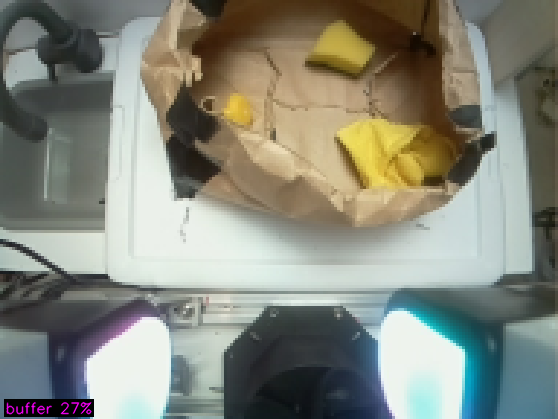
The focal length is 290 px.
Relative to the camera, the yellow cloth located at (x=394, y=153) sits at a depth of 26.3 cm.
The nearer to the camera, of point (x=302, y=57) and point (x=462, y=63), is point (x=462, y=63).
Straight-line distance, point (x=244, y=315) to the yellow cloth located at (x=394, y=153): 21.8 cm.
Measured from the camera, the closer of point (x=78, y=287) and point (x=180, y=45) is point (x=180, y=45).
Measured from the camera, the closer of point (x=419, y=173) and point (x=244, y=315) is point (x=419, y=173).
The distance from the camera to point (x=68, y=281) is 31.5 cm.
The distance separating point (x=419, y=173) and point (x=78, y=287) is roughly 37.5 cm.
